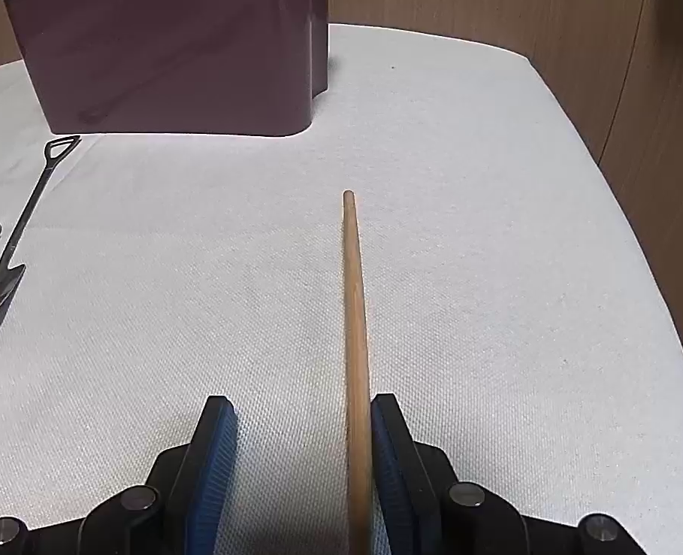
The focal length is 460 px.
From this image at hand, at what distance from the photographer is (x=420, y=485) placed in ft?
0.27

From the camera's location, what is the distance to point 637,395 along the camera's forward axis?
13.2cm

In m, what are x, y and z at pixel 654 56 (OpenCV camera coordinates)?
(0.307, -0.213, 0.335)

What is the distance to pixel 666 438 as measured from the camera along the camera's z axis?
120 millimetres

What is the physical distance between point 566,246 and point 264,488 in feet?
0.50

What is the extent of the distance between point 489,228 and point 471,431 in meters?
0.09

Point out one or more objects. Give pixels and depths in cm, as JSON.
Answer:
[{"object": "chopstick", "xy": [358, 383], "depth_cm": 13.5}]

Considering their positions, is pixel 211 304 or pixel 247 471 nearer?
pixel 247 471

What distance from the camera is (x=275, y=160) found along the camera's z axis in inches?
8.62

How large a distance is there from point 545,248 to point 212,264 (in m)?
0.14

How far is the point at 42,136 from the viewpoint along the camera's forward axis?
25.1 cm

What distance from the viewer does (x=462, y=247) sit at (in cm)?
17.8

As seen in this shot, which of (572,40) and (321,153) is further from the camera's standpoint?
(572,40)

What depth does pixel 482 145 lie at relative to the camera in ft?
0.77

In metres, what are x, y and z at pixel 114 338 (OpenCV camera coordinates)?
(-0.077, 0.020, 0.143)

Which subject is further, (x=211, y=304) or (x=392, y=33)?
(x=392, y=33)

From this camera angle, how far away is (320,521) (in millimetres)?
106

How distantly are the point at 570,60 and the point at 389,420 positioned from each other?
1.321 feet
